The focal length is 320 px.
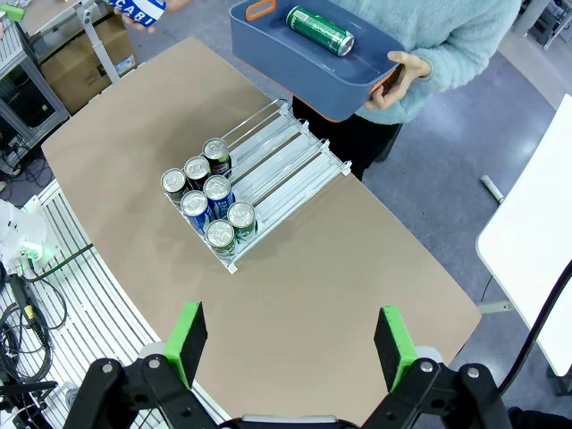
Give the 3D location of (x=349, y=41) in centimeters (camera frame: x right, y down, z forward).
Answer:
(12.6, -35.5, 55.0)

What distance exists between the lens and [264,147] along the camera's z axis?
2.563 feet

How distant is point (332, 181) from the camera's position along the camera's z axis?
0.768 metres

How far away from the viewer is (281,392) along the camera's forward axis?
2.055ft

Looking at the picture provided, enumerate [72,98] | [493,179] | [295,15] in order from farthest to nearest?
[493,179] > [72,98] > [295,15]

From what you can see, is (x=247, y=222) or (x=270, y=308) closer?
(x=247, y=222)

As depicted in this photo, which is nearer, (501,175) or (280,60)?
(280,60)

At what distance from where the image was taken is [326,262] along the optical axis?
28.03 inches

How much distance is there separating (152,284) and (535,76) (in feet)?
11.541

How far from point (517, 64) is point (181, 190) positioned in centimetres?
325.9

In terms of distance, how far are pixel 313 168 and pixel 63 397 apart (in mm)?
954

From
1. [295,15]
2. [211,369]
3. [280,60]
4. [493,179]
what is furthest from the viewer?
[493,179]

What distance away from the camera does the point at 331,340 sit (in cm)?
66.4

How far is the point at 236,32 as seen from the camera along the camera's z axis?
1.689 feet

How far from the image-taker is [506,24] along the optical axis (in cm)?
44.8

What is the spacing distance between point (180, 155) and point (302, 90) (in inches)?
14.80

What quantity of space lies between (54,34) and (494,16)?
2.400 m

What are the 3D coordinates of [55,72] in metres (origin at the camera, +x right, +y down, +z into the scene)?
(-1.369, -0.905, 1.428)

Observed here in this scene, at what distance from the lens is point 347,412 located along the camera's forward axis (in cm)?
61.8

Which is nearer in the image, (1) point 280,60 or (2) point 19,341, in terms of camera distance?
(1) point 280,60

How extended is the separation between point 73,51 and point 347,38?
184.3cm

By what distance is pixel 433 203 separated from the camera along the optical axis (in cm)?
177.5

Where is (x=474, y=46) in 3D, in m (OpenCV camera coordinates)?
(0.404, -0.376, 0.526)
